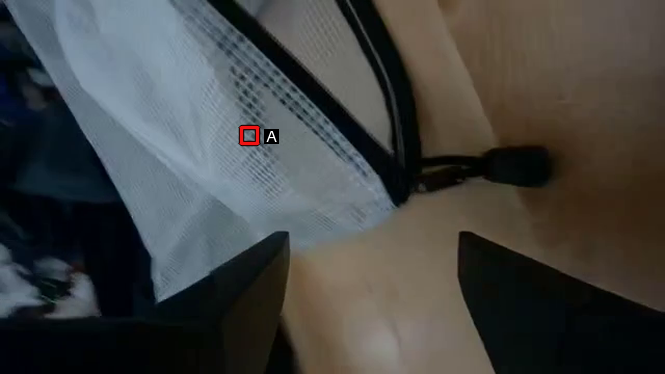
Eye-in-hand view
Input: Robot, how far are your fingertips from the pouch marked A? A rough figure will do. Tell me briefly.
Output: The fingertips are 2 inches from the pouch marked A.
